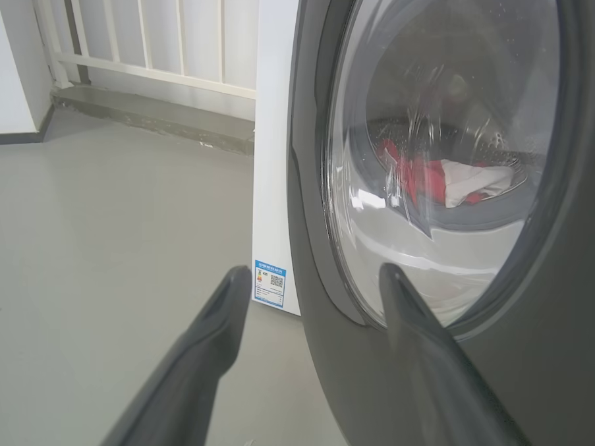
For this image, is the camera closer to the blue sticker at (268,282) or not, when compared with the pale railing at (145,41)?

yes

